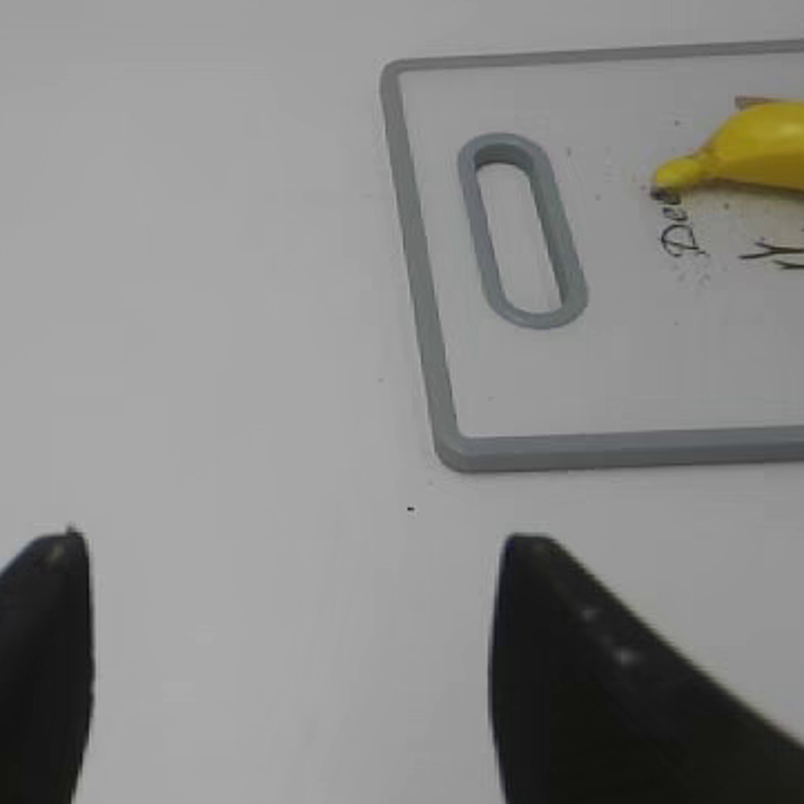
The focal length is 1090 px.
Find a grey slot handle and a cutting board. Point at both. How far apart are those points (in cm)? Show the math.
Grey slot handle: at (484, 150), depth ≈ 48.8 cm
Cutting board: at (604, 326), depth ≈ 42.3 cm
Offset across the image ≈ 8.6 cm
Depth offset = 48.8 - 42.3 = 6.5 cm
Distance = sqrt(offset across the image^2 + depth offset^2) = sqrt(8.6^2 + 6.5^2) = 10.8 cm
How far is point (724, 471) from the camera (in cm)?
38.5
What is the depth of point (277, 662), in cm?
34.4
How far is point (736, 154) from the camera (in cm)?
45.3
